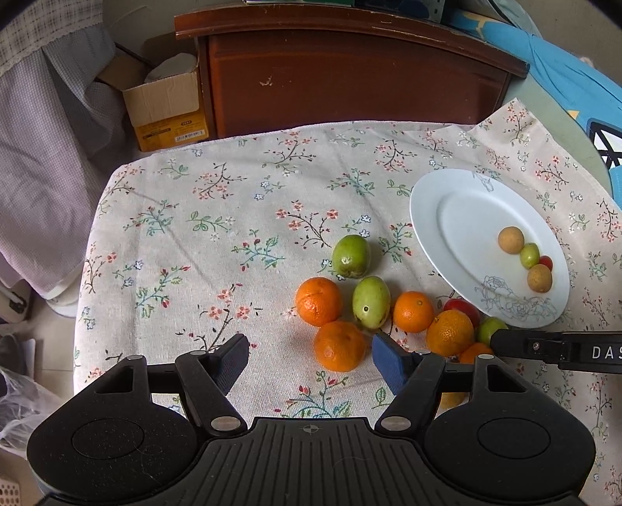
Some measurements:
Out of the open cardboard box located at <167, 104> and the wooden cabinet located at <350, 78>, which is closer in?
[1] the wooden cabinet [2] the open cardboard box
[1]
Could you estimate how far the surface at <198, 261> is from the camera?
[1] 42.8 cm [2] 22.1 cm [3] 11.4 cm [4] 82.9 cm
[2]
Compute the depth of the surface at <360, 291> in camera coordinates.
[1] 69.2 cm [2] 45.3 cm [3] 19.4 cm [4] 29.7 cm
[3]
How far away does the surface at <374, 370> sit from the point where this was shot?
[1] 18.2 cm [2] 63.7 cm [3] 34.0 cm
[1]
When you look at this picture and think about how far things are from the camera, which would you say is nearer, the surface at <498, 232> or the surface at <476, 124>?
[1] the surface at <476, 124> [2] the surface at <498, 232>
[2]
